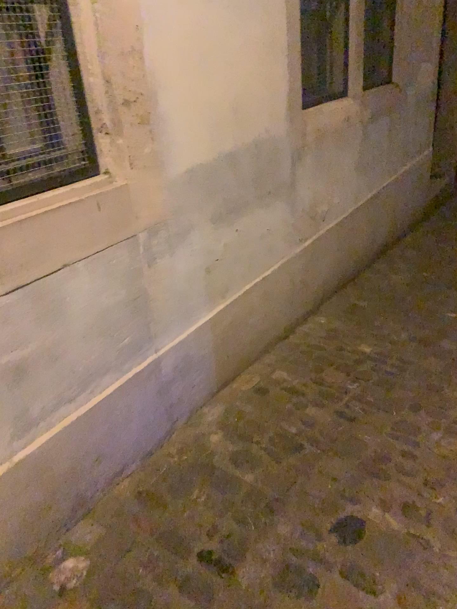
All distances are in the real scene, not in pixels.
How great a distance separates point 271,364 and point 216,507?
34.1 inches

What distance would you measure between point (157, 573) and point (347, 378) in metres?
1.18

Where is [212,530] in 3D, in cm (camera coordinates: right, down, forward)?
(-5, 70, 151)

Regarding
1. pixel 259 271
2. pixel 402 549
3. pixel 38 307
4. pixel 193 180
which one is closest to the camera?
pixel 38 307

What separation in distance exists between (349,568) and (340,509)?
8.0 inches

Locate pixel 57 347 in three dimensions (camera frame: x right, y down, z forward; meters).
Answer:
(-0.47, 0.14, 1.39)

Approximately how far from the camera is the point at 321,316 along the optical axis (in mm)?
2803

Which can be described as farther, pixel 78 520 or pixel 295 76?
pixel 295 76

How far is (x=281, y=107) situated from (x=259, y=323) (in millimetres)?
964

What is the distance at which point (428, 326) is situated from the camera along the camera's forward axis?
8.77 feet

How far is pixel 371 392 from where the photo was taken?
83.5 inches

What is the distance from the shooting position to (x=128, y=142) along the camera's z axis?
148cm

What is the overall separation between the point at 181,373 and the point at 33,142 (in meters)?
0.94

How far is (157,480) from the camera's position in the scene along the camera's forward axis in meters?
1.69

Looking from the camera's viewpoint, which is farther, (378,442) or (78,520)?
(378,442)

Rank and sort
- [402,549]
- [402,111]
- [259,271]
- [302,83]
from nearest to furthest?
[402,549]
[259,271]
[302,83]
[402,111]

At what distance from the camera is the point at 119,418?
5.38 feet

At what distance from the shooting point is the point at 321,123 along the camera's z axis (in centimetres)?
261

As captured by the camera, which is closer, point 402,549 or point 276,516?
point 402,549

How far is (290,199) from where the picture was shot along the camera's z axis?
241 cm

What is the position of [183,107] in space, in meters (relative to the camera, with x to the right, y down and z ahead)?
(-0.14, -0.62, 1.65)

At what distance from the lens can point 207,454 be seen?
1800mm

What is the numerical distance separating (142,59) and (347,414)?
57.0 inches
